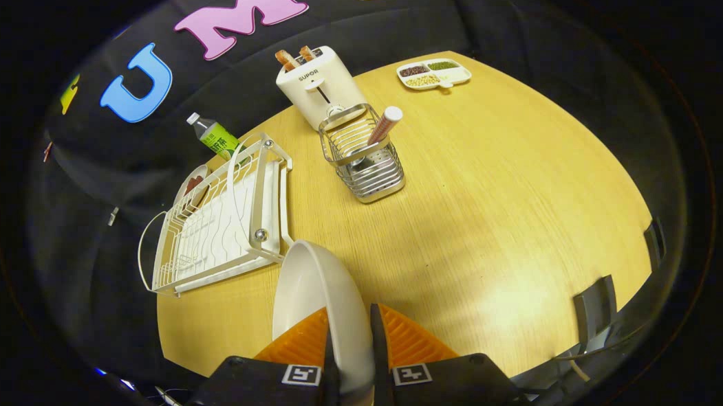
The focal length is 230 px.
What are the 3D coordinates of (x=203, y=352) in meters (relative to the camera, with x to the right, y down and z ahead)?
(-0.314, 0.331, 0.258)

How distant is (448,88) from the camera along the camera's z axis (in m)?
0.369

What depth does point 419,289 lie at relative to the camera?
21.0 cm

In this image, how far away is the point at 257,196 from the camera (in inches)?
10.41

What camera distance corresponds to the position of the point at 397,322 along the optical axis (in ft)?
0.349

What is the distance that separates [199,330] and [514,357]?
1.709 feet

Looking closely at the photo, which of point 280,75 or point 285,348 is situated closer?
point 285,348

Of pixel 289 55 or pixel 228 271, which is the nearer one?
pixel 228 271

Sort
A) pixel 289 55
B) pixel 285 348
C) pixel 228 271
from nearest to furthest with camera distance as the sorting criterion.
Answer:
pixel 285 348
pixel 228 271
pixel 289 55

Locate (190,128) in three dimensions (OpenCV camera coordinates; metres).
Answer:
(-0.574, -0.308, 0.561)

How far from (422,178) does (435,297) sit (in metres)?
0.169

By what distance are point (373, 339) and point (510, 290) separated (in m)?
0.164

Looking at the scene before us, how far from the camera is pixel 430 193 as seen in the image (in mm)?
269

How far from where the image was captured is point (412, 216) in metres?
0.262

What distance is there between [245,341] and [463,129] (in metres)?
0.503

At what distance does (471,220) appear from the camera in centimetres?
22.9

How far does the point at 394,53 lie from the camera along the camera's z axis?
0.582 m
